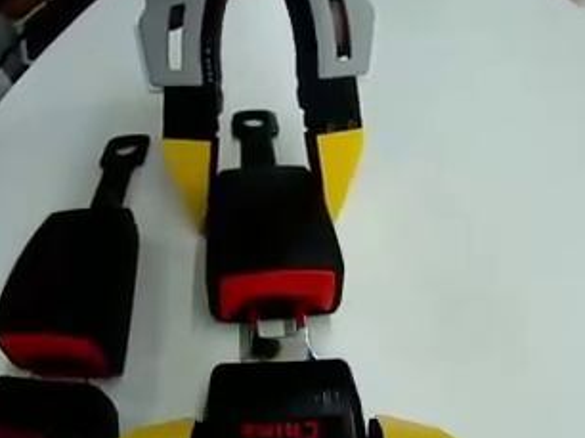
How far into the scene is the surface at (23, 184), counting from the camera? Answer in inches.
Around 8.6 in.

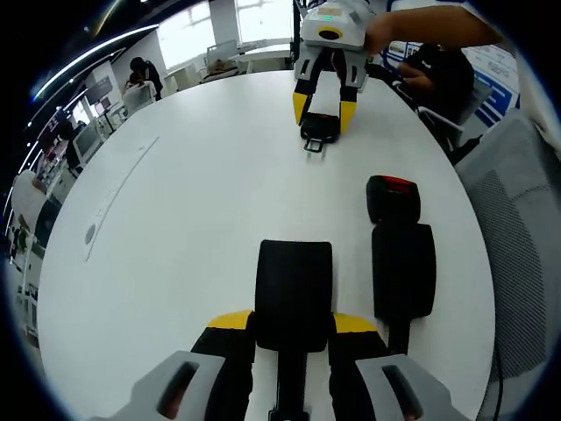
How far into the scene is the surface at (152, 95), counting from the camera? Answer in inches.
Around 62.2 in.

